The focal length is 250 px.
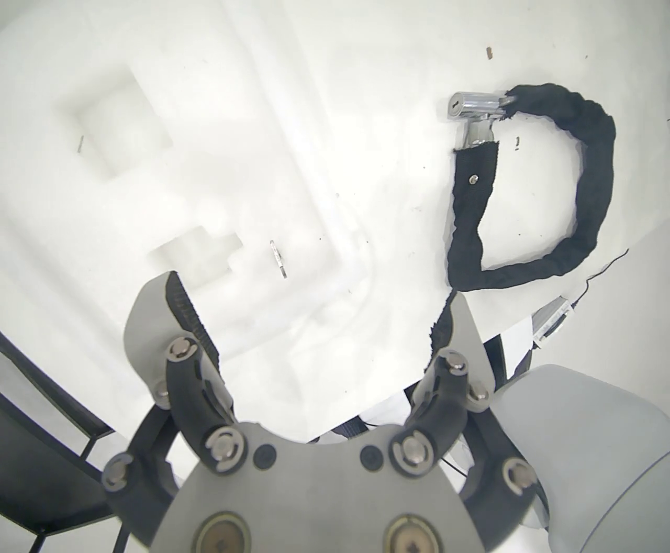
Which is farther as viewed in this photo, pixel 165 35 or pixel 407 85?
pixel 407 85

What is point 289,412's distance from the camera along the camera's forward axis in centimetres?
27.8

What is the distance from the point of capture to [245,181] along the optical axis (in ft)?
0.493

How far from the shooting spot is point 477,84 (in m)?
0.195

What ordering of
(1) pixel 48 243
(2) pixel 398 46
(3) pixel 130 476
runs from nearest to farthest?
1. (3) pixel 130 476
2. (1) pixel 48 243
3. (2) pixel 398 46

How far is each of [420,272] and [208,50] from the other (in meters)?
0.231

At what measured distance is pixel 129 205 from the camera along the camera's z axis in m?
0.144

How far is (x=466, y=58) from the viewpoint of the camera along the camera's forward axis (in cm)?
18.6

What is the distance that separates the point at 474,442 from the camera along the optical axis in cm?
7.6

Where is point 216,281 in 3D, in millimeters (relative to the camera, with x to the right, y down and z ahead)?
(-71, 0, 170)

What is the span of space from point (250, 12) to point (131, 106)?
0.081 metres

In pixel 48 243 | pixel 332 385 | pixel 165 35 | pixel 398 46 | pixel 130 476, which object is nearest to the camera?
pixel 130 476

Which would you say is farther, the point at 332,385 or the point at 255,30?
the point at 332,385

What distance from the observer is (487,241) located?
253 millimetres

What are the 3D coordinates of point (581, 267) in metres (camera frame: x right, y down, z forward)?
(0.331, -0.016, 0.295)

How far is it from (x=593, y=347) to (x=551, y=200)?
204.1cm

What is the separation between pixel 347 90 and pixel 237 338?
19.9 centimetres

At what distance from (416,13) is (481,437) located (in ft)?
0.866

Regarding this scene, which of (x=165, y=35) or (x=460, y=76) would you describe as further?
(x=460, y=76)

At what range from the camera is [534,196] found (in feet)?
0.807

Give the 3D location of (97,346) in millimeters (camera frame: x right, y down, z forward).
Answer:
(-155, 46, 166)

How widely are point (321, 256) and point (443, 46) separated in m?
0.189

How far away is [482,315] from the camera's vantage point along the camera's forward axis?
290mm
